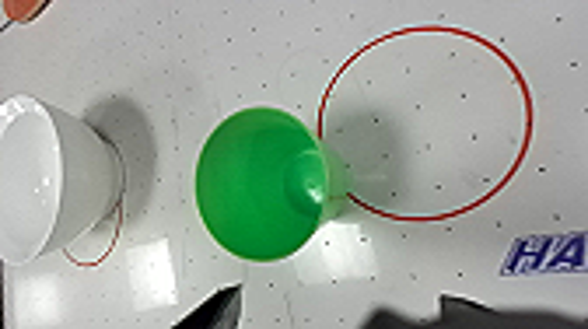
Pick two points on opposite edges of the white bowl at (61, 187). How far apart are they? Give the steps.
Real span ~ 10.9 cm
Opposite edges: (61, 113), (61, 246)
Apparent span = 246 - 113 = 133 px
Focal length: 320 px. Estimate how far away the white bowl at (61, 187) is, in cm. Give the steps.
Distance from the camera = focal length * real span / apparent span = 320 * 10.9 / 133 = 26.2 cm
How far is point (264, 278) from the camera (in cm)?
24.3
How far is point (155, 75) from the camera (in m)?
0.307
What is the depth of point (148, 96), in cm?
31.0
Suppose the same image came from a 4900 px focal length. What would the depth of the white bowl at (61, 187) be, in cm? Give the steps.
Distance from the camera = focal length * real span / apparent span = 4900 * 10.9 / 133 = 401.6 cm
